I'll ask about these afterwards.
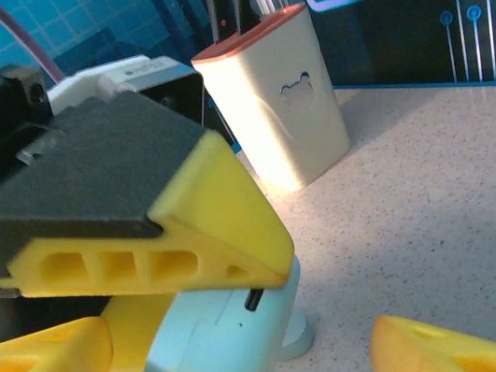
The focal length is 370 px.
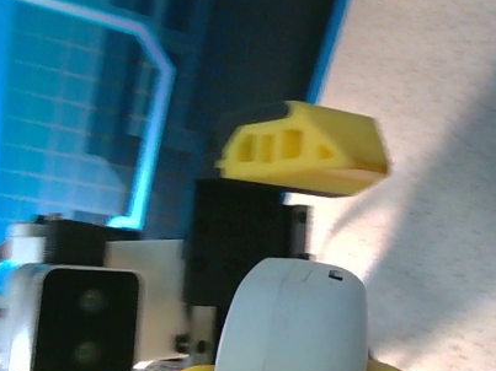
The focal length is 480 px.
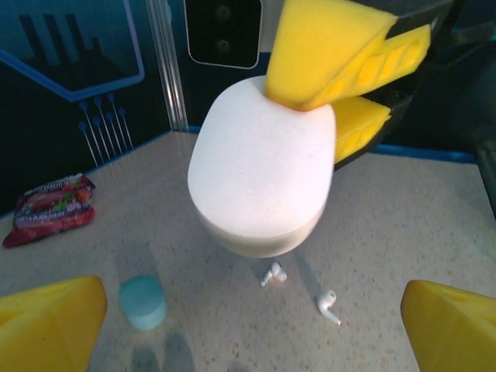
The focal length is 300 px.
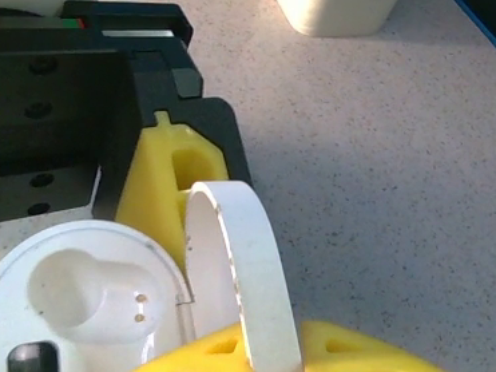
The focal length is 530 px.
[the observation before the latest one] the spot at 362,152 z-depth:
14.3 cm
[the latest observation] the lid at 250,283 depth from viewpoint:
7.7 cm
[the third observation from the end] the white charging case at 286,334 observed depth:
7.8 cm
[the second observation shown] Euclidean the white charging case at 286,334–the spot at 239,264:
12.5 cm
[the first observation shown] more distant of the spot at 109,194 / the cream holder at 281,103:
The cream holder at 281,103
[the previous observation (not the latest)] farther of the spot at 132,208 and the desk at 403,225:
The spot at 132,208
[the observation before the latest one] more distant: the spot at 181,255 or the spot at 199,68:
The spot at 199,68
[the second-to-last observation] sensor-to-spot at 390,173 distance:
53.0 cm
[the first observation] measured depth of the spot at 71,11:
57.0 cm
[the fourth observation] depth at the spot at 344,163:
47.4 cm
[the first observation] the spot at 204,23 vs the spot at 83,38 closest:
The spot at 83,38
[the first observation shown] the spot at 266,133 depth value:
46.4 cm
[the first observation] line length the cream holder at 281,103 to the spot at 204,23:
33.7 cm
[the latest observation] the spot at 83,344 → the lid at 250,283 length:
4.0 cm
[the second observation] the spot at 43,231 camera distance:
18.2 cm
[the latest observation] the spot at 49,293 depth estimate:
10.0 cm
